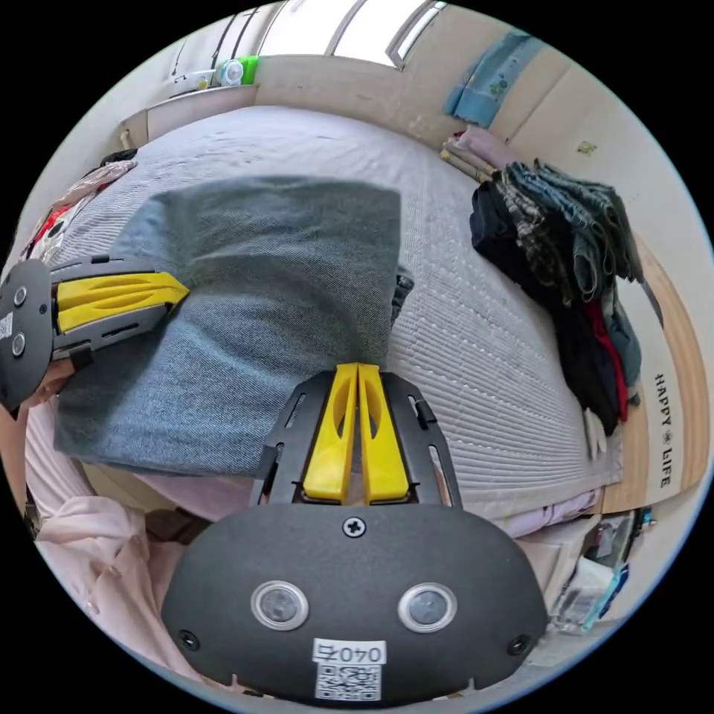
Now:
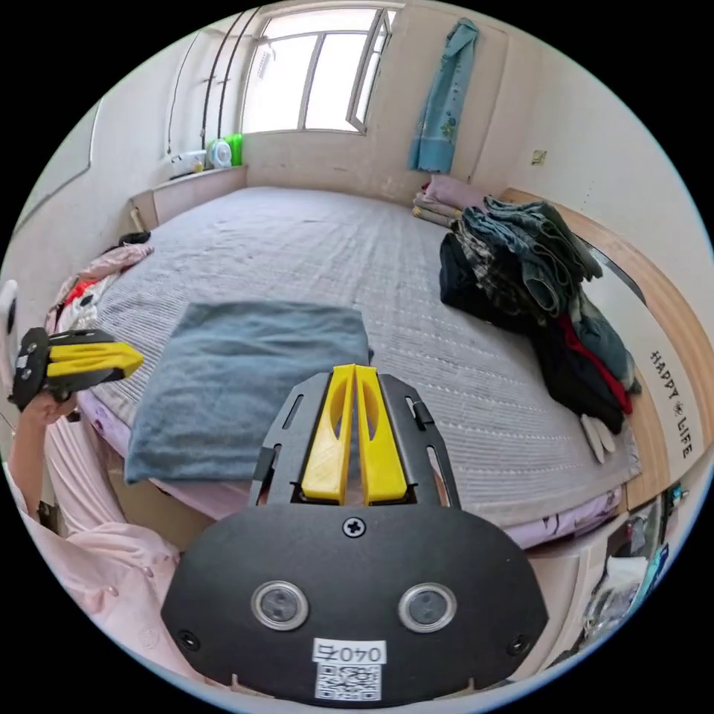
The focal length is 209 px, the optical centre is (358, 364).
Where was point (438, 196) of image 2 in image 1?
[472, 146]
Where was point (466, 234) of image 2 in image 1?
[510, 187]
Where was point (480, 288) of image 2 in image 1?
[519, 246]
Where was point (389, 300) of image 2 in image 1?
[419, 231]
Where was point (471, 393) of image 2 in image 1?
[504, 360]
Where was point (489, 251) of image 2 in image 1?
[538, 211]
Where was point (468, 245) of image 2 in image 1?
[512, 198]
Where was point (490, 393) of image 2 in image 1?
[520, 363]
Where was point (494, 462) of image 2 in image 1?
[518, 444]
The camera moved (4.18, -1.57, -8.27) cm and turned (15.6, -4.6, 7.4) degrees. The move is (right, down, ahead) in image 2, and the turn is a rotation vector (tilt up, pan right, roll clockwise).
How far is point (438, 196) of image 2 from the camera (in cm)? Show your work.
Same point in image 1: (472, 146)
Lens distortion: too large to triangulate
Estimated depth ≈ 101.0 cm
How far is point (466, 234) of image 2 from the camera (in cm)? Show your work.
Same point in image 1: (510, 187)
Lens distortion: too large to triangulate
Estimated depth ≈ 48.8 cm
